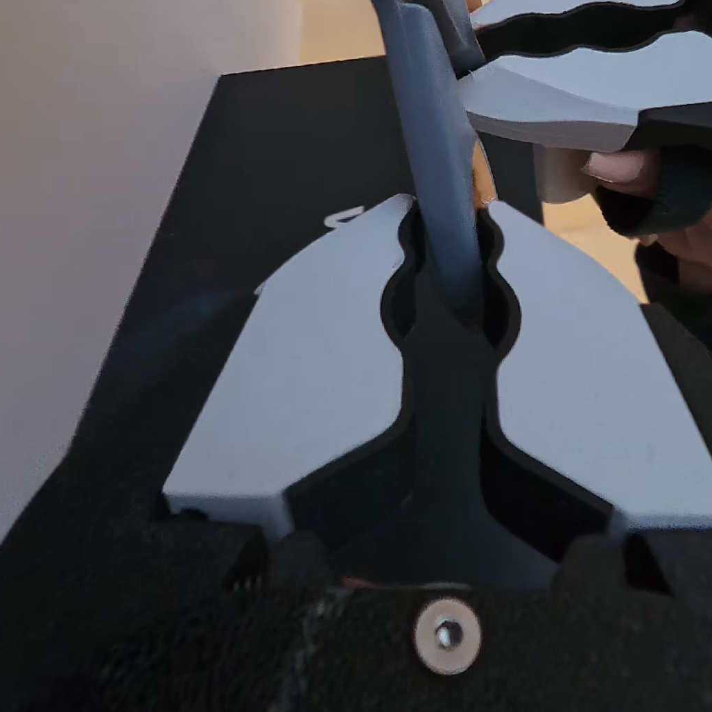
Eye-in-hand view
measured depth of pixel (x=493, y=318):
4.0 inches.
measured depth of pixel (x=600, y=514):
2.5 inches.
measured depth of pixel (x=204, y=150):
17.3 inches.
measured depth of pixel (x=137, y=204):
15.5 inches.
